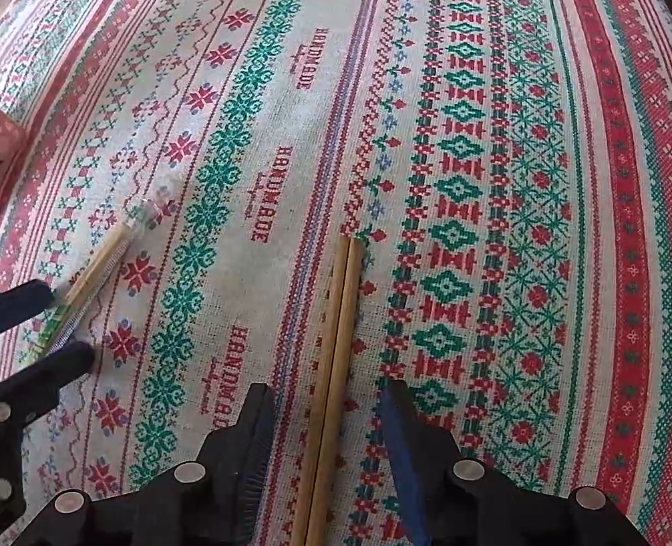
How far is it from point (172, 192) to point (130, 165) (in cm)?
3.3

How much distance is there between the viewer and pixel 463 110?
0.149m

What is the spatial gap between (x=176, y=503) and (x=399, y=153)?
13.3 cm

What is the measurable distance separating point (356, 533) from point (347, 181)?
0.121 metres

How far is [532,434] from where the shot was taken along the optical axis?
0.112 meters

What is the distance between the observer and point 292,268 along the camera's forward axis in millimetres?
142

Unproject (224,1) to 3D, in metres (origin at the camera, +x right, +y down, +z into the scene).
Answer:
(-0.063, -0.156, 0.192)

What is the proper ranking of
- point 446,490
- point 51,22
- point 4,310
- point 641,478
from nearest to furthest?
point 446,490 → point 641,478 → point 4,310 → point 51,22

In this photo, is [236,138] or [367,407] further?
[236,138]

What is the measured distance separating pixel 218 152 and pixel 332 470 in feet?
0.422

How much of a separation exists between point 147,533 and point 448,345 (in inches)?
3.98

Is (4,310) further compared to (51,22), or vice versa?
(51,22)

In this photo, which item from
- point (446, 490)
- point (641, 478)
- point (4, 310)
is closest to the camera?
point (446, 490)

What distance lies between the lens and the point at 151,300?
148 millimetres

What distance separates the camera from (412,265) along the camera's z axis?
0.134 m

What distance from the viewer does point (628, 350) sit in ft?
0.367

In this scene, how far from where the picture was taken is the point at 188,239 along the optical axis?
6.03 inches

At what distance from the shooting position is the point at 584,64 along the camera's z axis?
5.78 inches

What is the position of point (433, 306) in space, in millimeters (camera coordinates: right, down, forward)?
(32, 11, 131)

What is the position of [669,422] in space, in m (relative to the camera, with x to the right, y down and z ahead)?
(0.115, 0.049, 0.099)

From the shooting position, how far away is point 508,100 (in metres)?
0.148

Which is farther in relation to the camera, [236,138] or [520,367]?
[236,138]

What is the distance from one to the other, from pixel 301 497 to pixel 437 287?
8.2 centimetres
